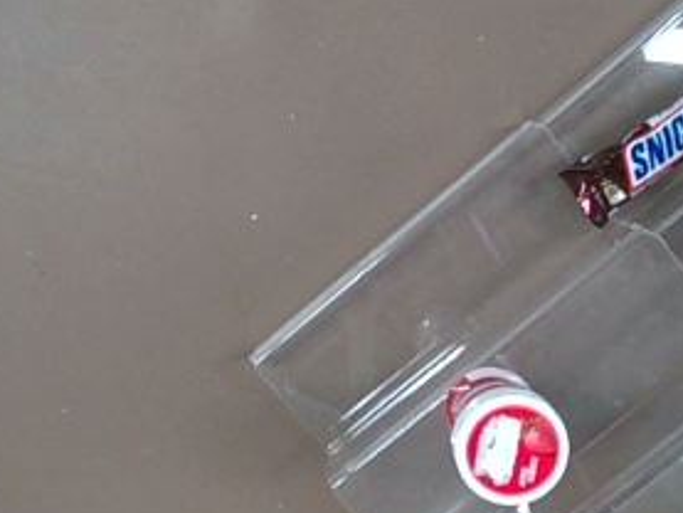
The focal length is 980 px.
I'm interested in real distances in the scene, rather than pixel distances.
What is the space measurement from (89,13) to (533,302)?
322 mm

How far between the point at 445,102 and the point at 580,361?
180 millimetres

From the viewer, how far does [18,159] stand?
61.2cm

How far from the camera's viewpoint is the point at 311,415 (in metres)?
0.610

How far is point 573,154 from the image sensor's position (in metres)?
0.590

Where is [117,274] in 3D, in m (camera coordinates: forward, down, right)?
(0.615, 0.012, -0.140)

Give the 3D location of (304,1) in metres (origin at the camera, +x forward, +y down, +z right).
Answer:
(0.596, -0.153, -0.022)

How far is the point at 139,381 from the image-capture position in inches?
24.36

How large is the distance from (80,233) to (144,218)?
1.64 inches

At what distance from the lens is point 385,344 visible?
0.607m

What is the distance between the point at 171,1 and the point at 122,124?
8.0 cm

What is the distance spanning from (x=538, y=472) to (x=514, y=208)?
0.755 feet

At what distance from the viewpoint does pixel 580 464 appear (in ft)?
1.944

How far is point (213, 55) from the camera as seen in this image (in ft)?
1.974

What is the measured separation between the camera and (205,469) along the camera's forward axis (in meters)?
0.620

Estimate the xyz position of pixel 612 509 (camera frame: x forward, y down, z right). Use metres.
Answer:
(0.534, 0.140, 0.150)

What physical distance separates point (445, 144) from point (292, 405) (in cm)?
18.8

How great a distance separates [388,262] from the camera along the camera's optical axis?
603 millimetres
